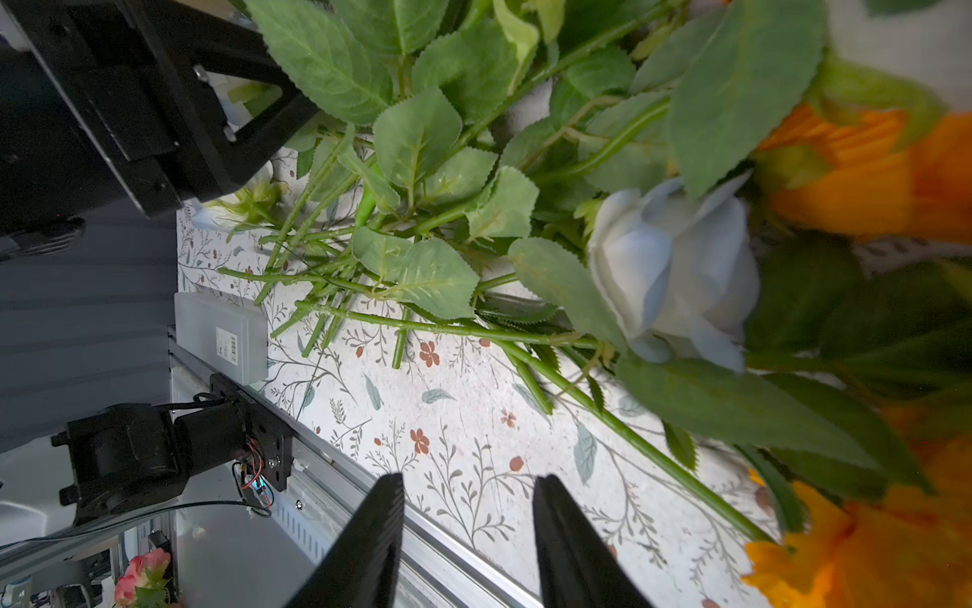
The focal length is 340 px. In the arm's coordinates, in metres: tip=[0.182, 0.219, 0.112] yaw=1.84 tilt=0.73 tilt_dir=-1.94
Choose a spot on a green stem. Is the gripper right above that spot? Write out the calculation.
Green stem: pixel (656, 110)
Where the gripper would land: (575, 402)
Error right in the image ≈ 0.035 m
Error up in the image ≈ 0.107 m
Image right, in the arm's axes = (cos(yaw), sin(yaw)) = (cos(1.84), sin(1.84)) = (-0.266, 0.964)
Image up, in the arm's axes = (-sin(yaw), cos(yaw)) = (-0.964, -0.266)
Move = error right * image right + error up * image up = 0.035 * (-0.266, 0.964) + 0.107 * (-0.964, -0.266) = (-0.112, 0.005) m
Target = tip + move = (0.182, 0.219) + (-0.112, 0.005) = (0.070, 0.224) m
Length of the move = sqrt((-0.112)^2 + 0.005^2) = 0.112 m
Lined up (within 0.02 m)? 0.112 >= 0.02, so no
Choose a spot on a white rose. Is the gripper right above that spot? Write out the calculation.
White rose: pixel (670, 256)
Where the gripper would land: (575, 402)
Error right in the image ≈ 0.041 m
Error up in the image ≈ 0.062 m
Image right, in the arm's axes = (cos(yaw), sin(yaw)) = (cos(1.84), sin(1.84)) = (-0.266, 0.964)
Image up, in the arm's axes = (-sin(yaw), cos(yaw)) = (-0.964, -0.266)
Move = error right * image right + error up * image up = 0.041 * (-0.266, 0.964) + 0.062 * (-0.964, -0.266) = (-0.071, 0.023) m
Target = tip + move = (0.182, 0.219) + (-0.071, 0.023) = (0.111, 0.242) m
Length of the move = sqrt((-0.071)^2 + 0.023^2) = 0.075 m
Lined up (within 0.02 m)? 0.075 >= 0.02, so no
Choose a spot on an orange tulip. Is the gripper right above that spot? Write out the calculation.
Orange tulip: pixel (842, 199)
Where the gripper would land: (575, 402)
Error right in the image ≈ 0.079 m
Error up in the image ≈ 0.077 m
Image right, in the arm's axes = (cos(yaw), sin(yaw)) = (cos(1.84), sin(1.84)) = (-0.266, 0.964)
Image up, in the arm's axes = (-sin(yaw), cos(yaw)) = (-0.964, -0.266)
Move = error right * image right + error up * image up = 0.079 * (-0.266, 0.964) + 0.077 * (-0.964, -0.266) = (-0.095, 0.056) m
Target = tip + move = (0.182, 0.219) + (-0.095, 0.056) = (0.087, 0.275) m
Length of the move = sqrt((-0.095)^2 + 0.056^2) = 0.110 m
Lined up (within 0.02 m)? 0.110 >= 0.02, so no
